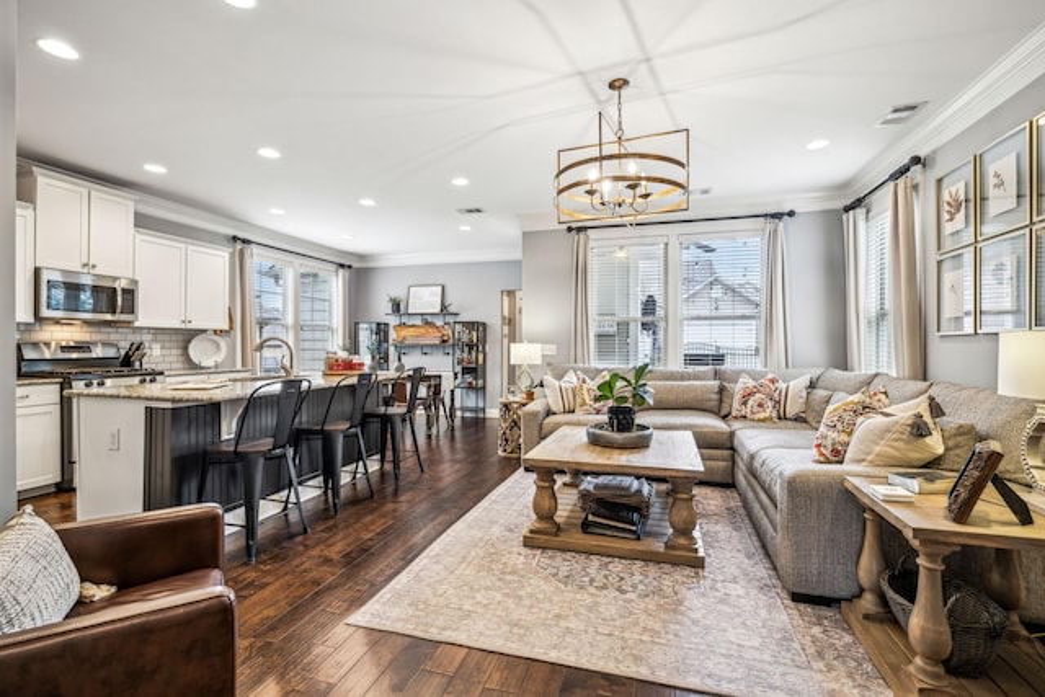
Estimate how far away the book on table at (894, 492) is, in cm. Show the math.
Opposite edges: (867, 490), (915, 497)
True span ≈ 18.7 cm
Span in pixels = √((915 − 867)² + (497 − 490)²) = 49 px
Focal length ≈ 500 px
Depth = focal length × true span / span in pixels = 500 × 18.7 / 49 = 190.8 cm
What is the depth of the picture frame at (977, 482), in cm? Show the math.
Opposite edges: (995, 441), (950, 521)
True span ≈ 30.4 cm
Span in pixels = √((995 − 950)² + (521 − 441)²) = 92 px
Depth = focal length × true span / span in pixels = 500 × 30.4 / 92 = 165.2 cm
